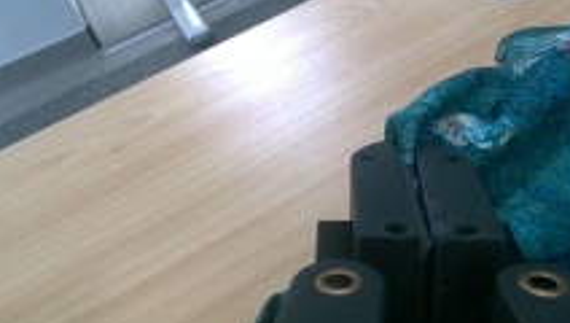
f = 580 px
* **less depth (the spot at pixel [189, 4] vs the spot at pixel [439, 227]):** the spot at pixel [439, 227]
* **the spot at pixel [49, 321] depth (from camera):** 0.294 meters
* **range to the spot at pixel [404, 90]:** 0.340 meters
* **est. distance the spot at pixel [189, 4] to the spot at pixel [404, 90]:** 1.497 meters
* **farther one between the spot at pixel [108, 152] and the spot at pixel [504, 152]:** the spot at pixel [108, 152]
